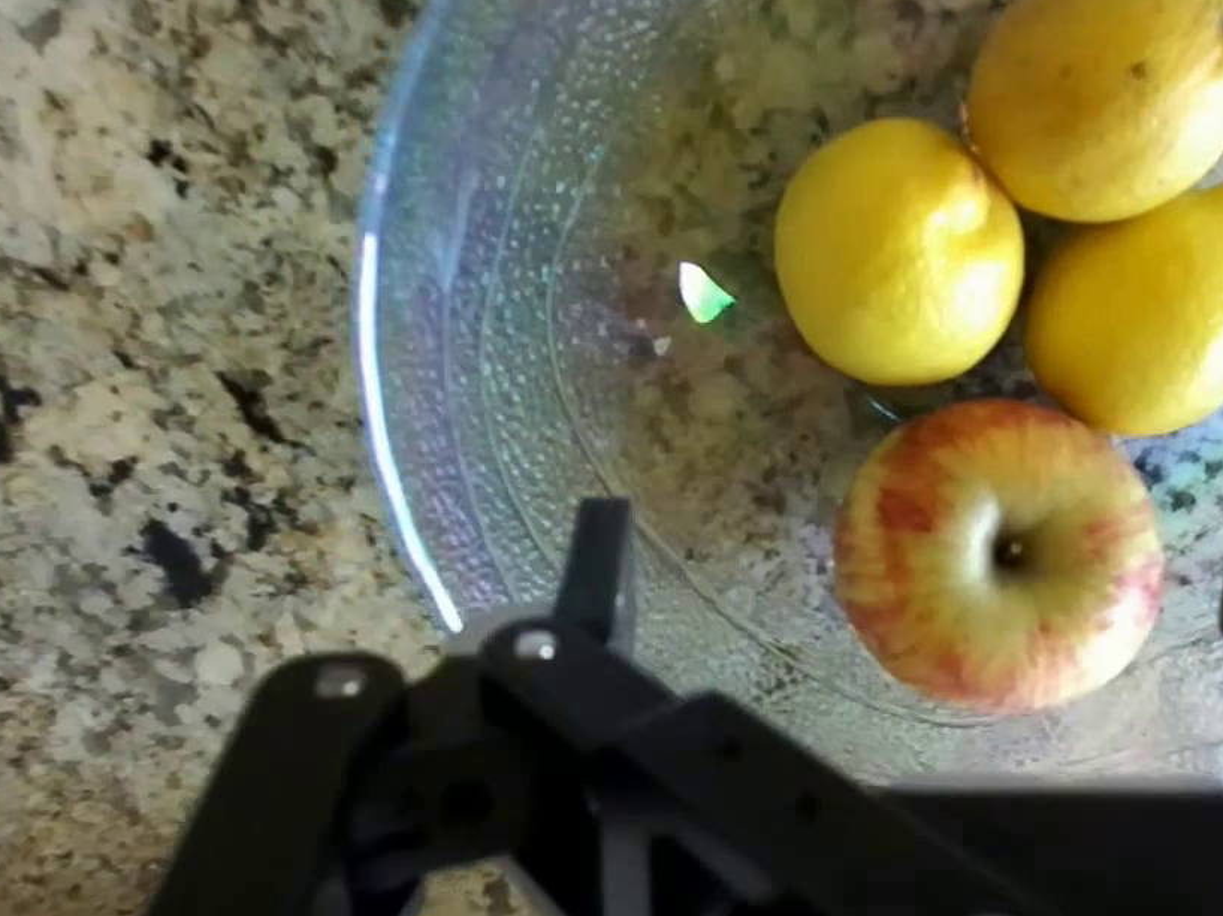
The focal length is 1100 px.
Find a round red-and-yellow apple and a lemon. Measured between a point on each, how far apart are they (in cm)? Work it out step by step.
Round red-and-yellow apple: at (999, 550), depth: about 26.8 cm
Lemon: at (1113, 75), depth: about 22.9 cm
Gap in the image plane: about 10.4 cm
Depth gap = 26.8 - 22.9 = 3.9 cm
Distance = sqrt(gap in the image plane^2 + depth gap^2) = sqrt(10.4^2 + 3.9^2) = 11.1 cm
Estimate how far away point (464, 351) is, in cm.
25.0
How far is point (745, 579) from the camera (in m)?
0.357
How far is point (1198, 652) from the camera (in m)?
0.359
